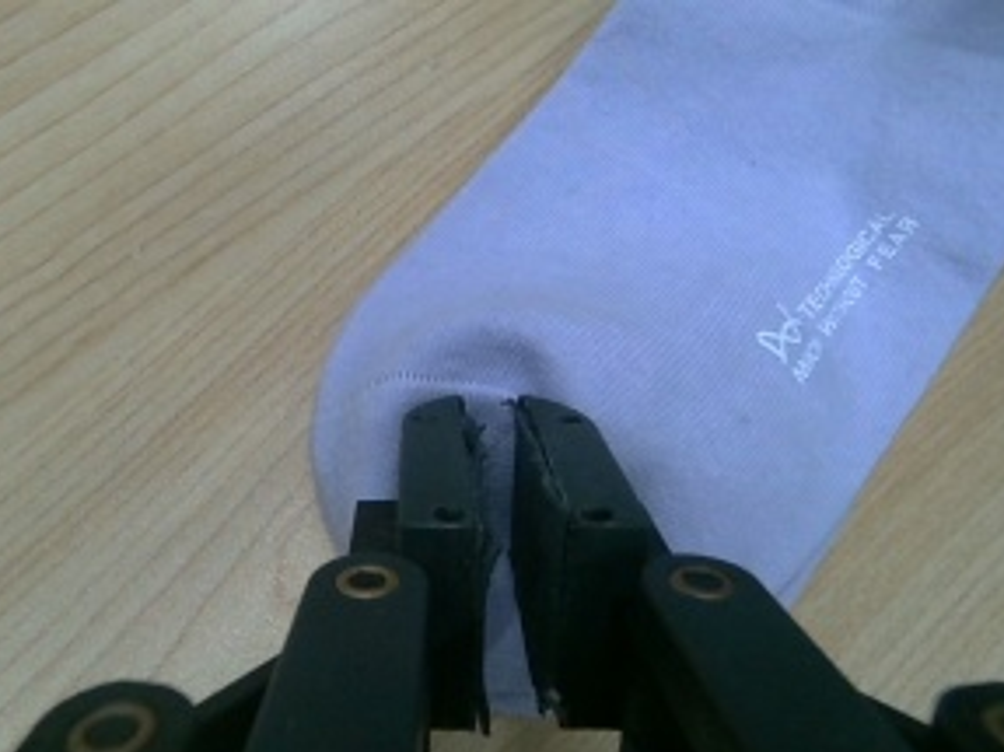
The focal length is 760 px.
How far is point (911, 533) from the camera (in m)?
0.120
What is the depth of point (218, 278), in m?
0.136
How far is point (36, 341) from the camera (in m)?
0.131
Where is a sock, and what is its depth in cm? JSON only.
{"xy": [708, 264], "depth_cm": 11.5}
